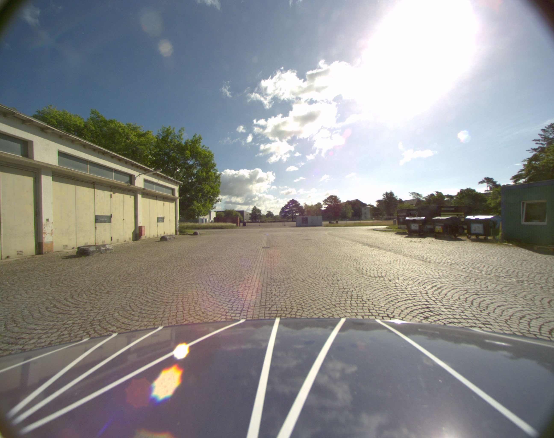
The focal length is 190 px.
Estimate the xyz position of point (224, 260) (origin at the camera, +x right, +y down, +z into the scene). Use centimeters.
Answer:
(-226, 166, 817)

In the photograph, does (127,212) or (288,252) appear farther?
(127,212)

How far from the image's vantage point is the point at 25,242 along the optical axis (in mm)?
7900

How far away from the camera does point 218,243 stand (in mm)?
14040

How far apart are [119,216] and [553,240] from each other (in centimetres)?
2323

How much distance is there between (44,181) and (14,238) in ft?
8.51

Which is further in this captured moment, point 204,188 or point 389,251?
point 204,188

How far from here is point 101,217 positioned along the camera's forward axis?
11.4m

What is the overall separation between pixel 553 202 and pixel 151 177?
79.2 ft

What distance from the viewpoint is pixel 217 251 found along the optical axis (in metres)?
10.4

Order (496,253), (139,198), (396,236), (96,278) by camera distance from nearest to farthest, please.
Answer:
(96,278), (496,253), (139,198), (396,236)

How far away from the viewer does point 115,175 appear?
497 inches

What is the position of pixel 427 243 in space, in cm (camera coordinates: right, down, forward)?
(938, 143, 1224)

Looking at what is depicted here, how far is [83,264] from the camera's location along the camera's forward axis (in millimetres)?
7294

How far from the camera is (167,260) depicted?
8.17 meters

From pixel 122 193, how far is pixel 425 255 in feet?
59.3

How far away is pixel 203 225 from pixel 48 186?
114 ft

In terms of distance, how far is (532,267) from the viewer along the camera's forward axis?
6.27m

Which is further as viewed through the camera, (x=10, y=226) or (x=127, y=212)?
(x=127, y=212)

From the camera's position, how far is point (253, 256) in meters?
9.06

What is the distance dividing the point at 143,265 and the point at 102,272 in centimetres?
114

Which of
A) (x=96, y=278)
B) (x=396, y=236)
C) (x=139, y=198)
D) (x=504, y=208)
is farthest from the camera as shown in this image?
(x=396, y=236)

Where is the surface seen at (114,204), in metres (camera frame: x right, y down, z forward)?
(-10.43, -1.03, 12.42)
